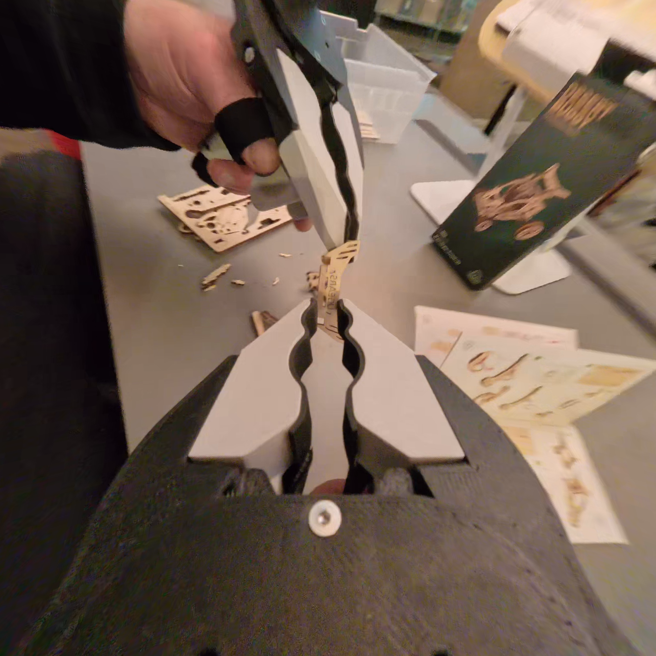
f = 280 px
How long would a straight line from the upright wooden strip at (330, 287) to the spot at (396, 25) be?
Approximately 594.8 centimetres
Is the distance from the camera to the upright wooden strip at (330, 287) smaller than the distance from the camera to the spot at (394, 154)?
Yes
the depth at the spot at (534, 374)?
Approximately 20.2 centimetres
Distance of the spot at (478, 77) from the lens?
Approximately 259.0 centimetres
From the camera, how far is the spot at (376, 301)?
Approximately 28.4 centimetres
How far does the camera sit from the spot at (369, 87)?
Approximately 39.4 centimetres
